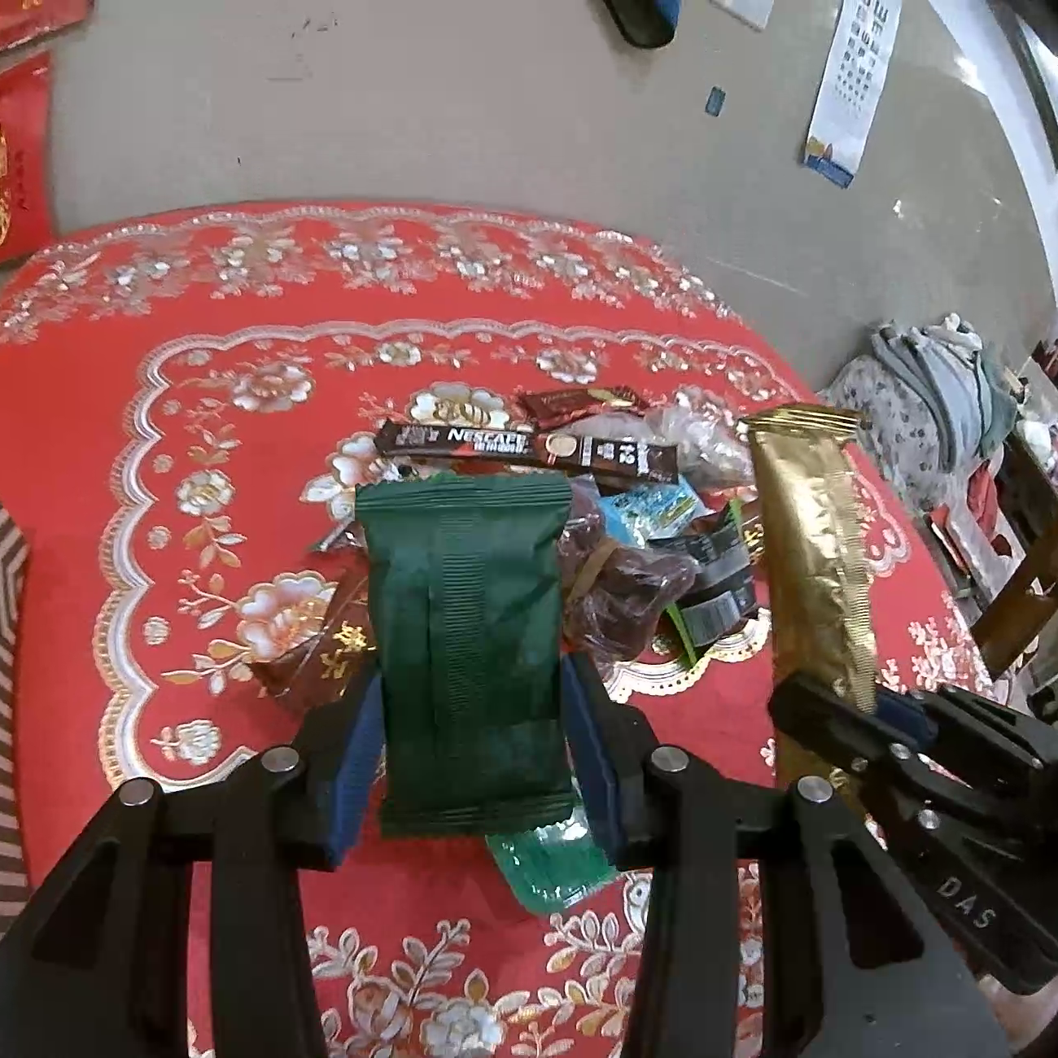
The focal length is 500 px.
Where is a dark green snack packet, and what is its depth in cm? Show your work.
Pixel: (464, 592)
Opposite edges: (380, 655), (559, 653)
Size in the image = √((559 - 380)² + (655 - 653)²) = 179 px
Real size ≈ 4.3 cm
Distance = focal length × real size / size in the image = 500 × 4.3 / 179 = 12.0 cm
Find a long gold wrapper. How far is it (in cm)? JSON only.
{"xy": [816, 567], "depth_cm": 12.6}
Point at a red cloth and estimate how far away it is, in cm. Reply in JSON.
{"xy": [170, 395], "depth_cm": 24.2}
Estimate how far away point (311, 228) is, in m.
0.415
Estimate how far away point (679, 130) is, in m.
0.498
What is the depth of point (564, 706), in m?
0.113
